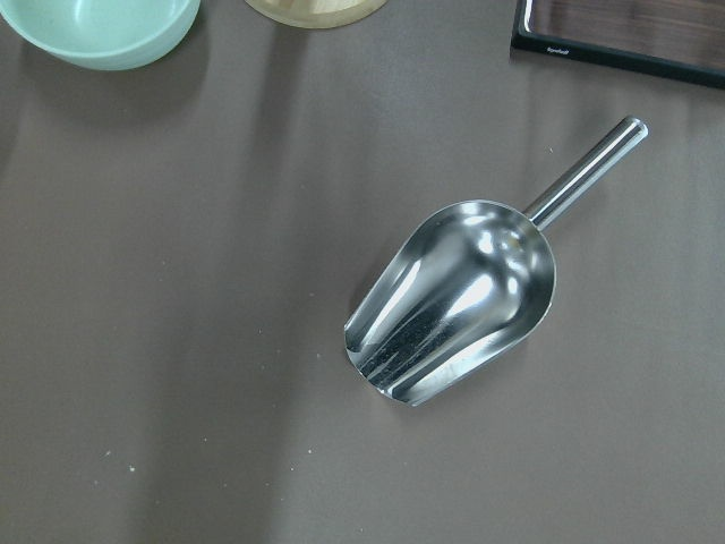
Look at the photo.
Please report the distance between the lens and the steel scoop at (x=453, y=299). -> It's 344 millimetres away.
What's the depth of the surface at (x=70, y=161) in this frame? -> 371 millimetres from the camera.
distance from camera to the surface at (x=1, y=85)? -> 376 millimetres or so.
For the log: distance between the steel scoop at (x=453, y=299) and the surface at (x=448, y=486)? -> I'd say 127 millimetres.
Check: the surface at (x=602, y=41) nearer than 500 millimetres to camera? Return a boolean. -> true
